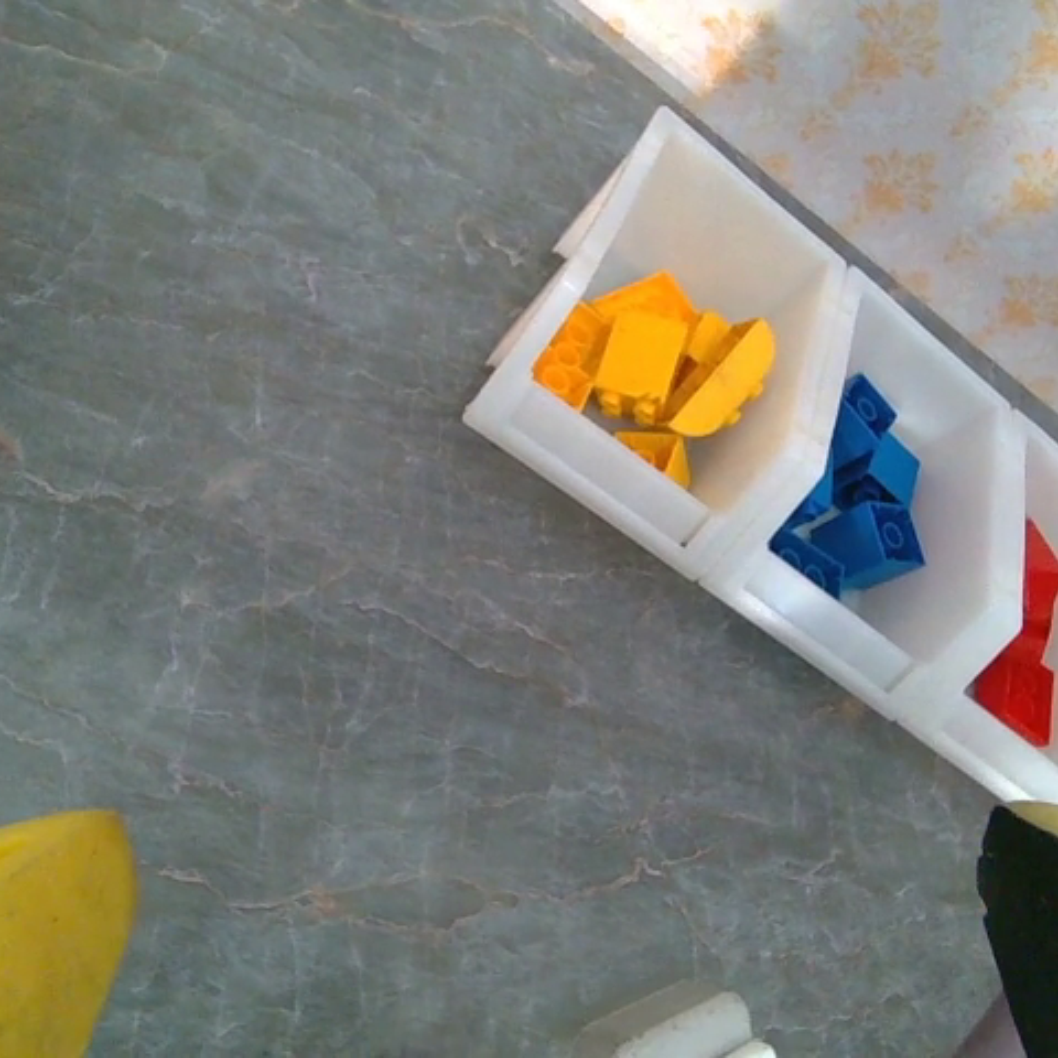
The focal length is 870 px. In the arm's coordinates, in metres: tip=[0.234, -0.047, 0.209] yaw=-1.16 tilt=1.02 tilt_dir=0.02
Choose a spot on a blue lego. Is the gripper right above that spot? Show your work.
Blue lego: at (871, 538)
Where the gripper would land: (190, 918)
Gap right in the image ≈ 0.272 m
Gap up in the image ≈ 0.168 m
Image right, in the arm's axes = (cos(yaw), sin(yaw)) = (cos(-1.16), sin(-1.16)) = (0.399, -0.917)
Image up, in the arm's axes = (-sin(yaw), cos(yaw)) = (0.917, 0.399)
Move = gap right × image right + gap up × image up = 0.272 × (0.399, -0.917) + 0.168 × (0.917, 0.399) = (0.263, -0.182) m
Target = tip + move = (0.234, -0.047) + (0.263, -0.182) = (0.497, -0.229) m
Distance to move = √(0.263² + (-0.182)²) = 0.320 m
Lined up (within 0.02 m)? 0.320 ≥ 0.02, so no
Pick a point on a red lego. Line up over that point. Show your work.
Red lego: at (1015, 688)
Where the gripper would land: (190, 918)
Gap right in the image ≈ 0.391 m
Gap up in the image ≈ 0.117 m
Image right, in the arm's axes = (cos(yaw), sin(yaw)) = (cos(-1.16), sin(-1.16)) = (0.399, -0.917)
Image up, in the arm's axes = (-sin(yaw), cos(yaw)) = (0.917, 0.399)
Move = gap right × image right + gap up × image up = 0.391 × (0.399, -0.917) + 0.117 × (0.917, 0.399) = (0.263, -0.312) m
Target = tip + move = (0.234, -0.047) + (0.263, -0.312) = (0.497, -0.359) m
Distance to move = √(0.263² + (-0.312)²) = 0.408 m
Lined up to begin with (within 0.02 m)? 0.408 ≥ 0.02, so no
